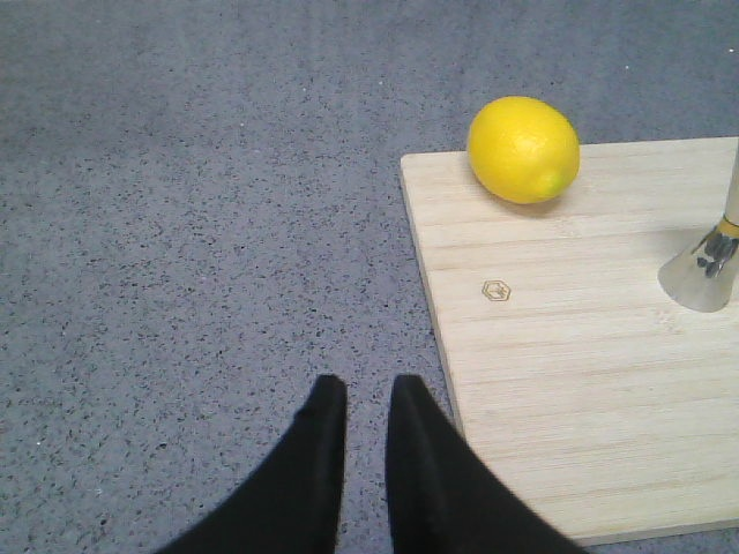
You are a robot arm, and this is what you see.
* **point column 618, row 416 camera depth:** 29.4 centimeters
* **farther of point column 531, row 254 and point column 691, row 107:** point column 691, row 107
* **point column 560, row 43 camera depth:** 59.3 centimeters
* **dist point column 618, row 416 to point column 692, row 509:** 5.0 centimeters
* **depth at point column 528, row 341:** 32.4 centimeters
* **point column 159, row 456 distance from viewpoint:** 29.3 centimeters
